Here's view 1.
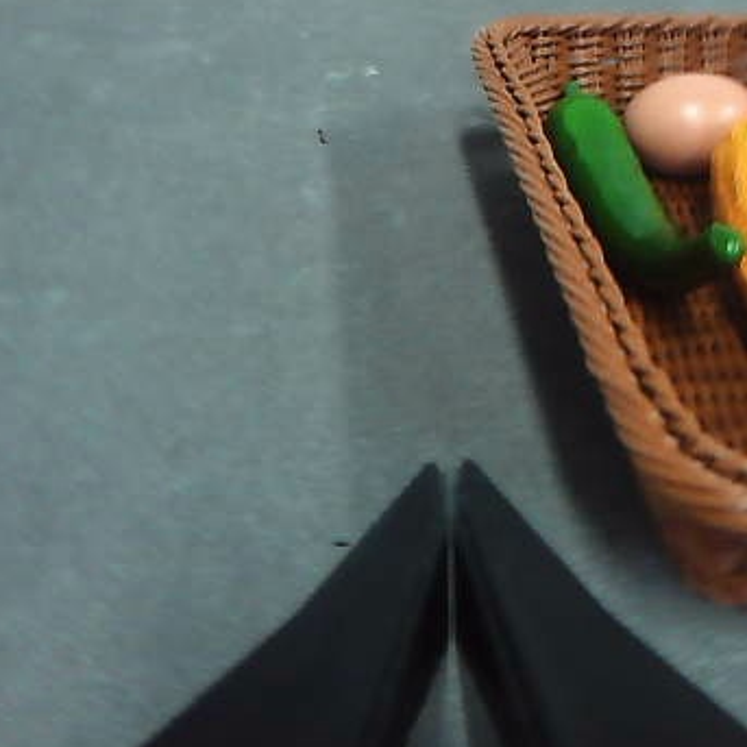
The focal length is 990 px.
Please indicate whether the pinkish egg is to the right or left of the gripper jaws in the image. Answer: Right.
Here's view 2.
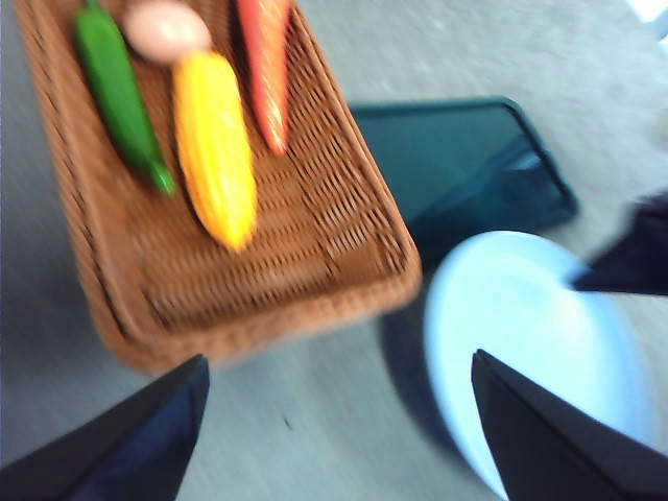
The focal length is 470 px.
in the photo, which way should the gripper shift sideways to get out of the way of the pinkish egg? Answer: Right.
